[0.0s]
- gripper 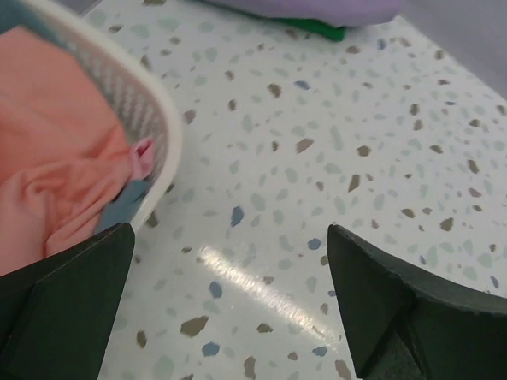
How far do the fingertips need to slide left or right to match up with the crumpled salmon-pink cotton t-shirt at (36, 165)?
left by 13.5 cm
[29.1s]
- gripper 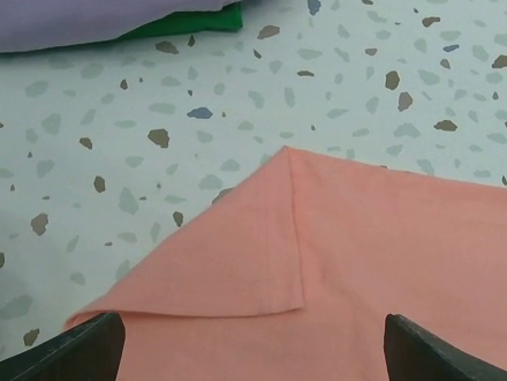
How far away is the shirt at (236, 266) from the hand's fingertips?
16.7 cm
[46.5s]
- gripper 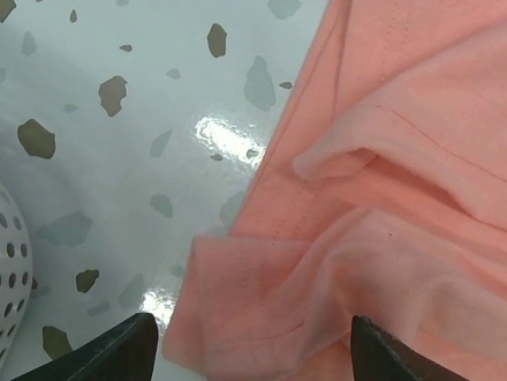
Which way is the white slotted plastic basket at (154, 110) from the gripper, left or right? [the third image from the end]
left
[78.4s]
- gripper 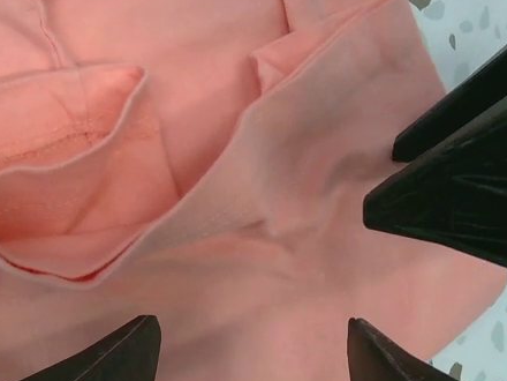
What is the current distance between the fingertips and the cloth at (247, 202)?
5.0 cm
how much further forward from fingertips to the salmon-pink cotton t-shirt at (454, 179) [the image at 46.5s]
6.3 cm
